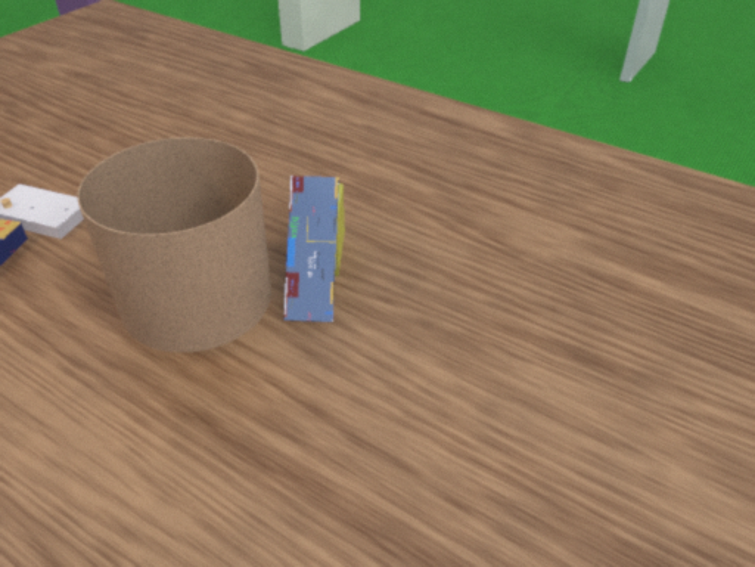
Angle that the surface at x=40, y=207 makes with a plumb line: 90 deg
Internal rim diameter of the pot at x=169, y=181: 160 mm
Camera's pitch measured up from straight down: 49 deg
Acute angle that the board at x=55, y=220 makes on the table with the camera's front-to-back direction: 71 deg
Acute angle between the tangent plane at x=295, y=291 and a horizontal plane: 43 deg
